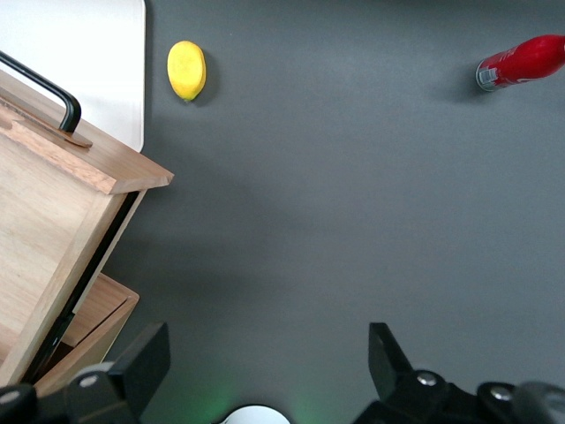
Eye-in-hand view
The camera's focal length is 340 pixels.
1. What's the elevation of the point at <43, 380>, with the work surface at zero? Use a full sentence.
The point at <43, 380> is 0.248 metres above the work surface.
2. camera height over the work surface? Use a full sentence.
The camera is 0.578 metres above the work surface.
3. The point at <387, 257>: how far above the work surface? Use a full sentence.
Measured up from the work surface, the point at <387, 257> is at 0.000 metres.
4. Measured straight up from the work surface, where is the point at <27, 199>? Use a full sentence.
Relative to the work surface, the height of the point at <27, 199> is 0.217 metres.
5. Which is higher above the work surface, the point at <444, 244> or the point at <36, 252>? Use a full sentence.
Of the point at <444, 244> and the point at <36, 252>, the point at <36, 252> is higher.
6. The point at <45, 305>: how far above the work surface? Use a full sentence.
Relative to the work surface, the height of the point at <45, 305> is 0.286 metres.
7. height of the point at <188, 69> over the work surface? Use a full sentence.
Measured up from the work surface, the point at <188, 69> is at 0.038 metres.
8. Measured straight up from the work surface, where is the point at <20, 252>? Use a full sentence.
Measured up from the work surface, the point at <20, 252> is at 0.217 metres.
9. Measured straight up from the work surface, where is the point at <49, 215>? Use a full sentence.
The point at <49, 215> is 0.220 metres above the work surface.
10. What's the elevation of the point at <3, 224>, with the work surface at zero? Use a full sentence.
Relative to the work surface, the height of the point at <3, 224> is 0.215 metres.
